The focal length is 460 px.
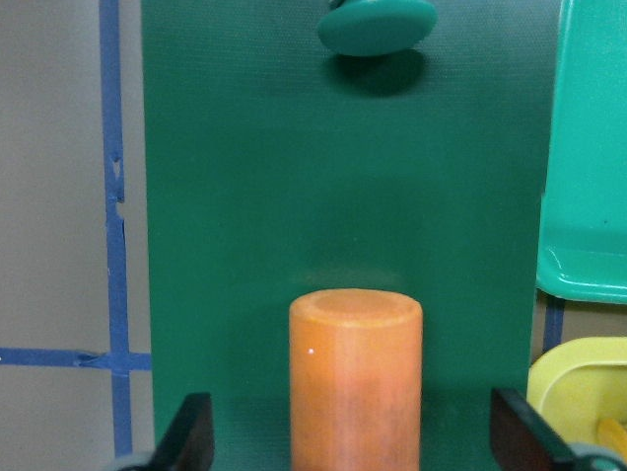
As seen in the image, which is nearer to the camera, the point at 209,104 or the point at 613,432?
the point at 209,104

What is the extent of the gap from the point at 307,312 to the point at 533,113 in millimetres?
110

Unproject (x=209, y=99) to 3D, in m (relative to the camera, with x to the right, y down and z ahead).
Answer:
(-0.038, -0.050, 0.166)

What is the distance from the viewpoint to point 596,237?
239 millimetres

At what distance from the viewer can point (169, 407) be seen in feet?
0.59

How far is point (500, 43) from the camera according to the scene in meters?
0.16

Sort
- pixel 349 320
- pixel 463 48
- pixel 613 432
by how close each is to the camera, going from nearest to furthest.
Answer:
pixel 349 320 < pixel 463 48 < pixel 613 432

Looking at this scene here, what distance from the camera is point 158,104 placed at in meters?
0.17

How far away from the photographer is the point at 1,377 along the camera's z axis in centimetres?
25.6

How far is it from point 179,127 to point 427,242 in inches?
4.00

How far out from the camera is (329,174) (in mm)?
170

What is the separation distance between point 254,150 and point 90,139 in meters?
0.12

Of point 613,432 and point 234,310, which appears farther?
point 613,432

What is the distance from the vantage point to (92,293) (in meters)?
0.25

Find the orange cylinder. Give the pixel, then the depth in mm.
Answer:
[357,374], 141 mm

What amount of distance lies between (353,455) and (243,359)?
0.06 metres

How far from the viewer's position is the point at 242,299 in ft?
0.58

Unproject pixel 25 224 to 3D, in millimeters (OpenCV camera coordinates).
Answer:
(-154, -6, 244)
